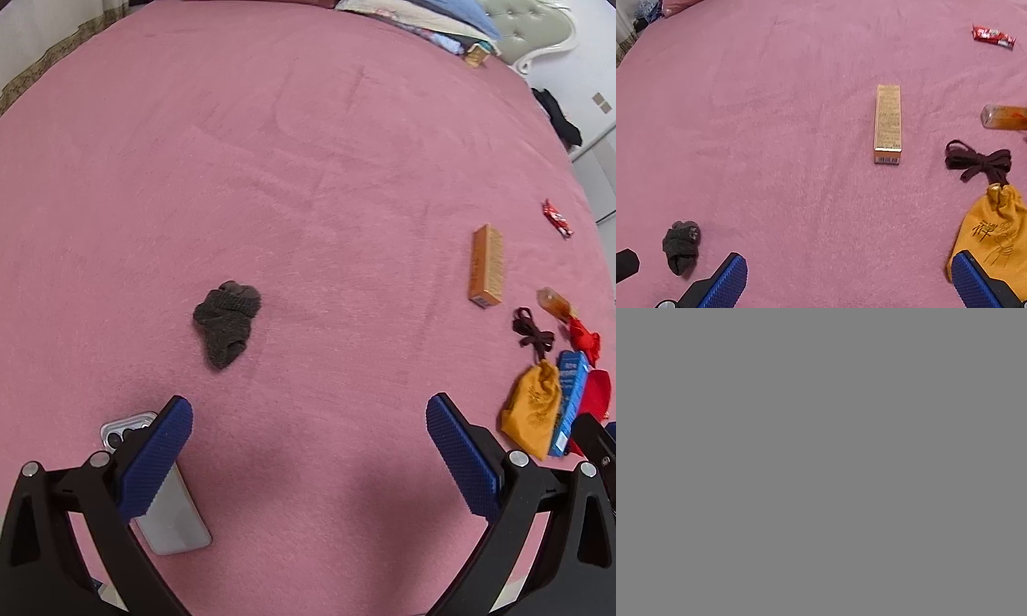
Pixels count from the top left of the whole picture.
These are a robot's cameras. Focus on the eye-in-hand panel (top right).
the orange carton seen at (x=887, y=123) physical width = 37 millimeters
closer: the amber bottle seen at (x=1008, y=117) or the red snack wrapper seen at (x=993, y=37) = the amber bottle
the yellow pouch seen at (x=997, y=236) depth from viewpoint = 257 millimeters
